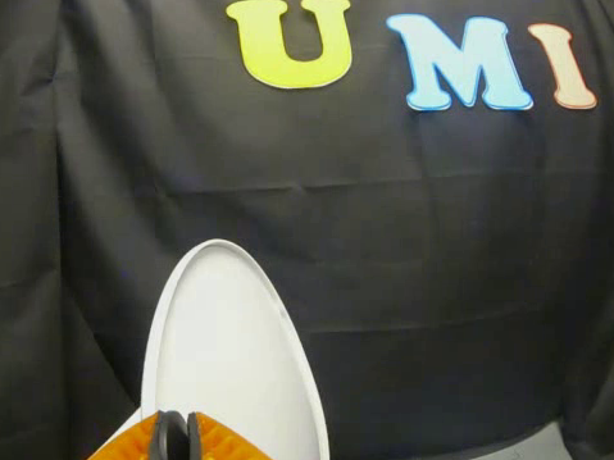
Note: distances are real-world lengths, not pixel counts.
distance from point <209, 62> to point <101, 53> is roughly 0.282 m
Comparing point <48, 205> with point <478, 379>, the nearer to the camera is point <48, 205>.
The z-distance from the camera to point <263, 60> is 0.952 m.
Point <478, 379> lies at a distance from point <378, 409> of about 0.291 m.
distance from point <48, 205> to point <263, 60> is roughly 0.652 m
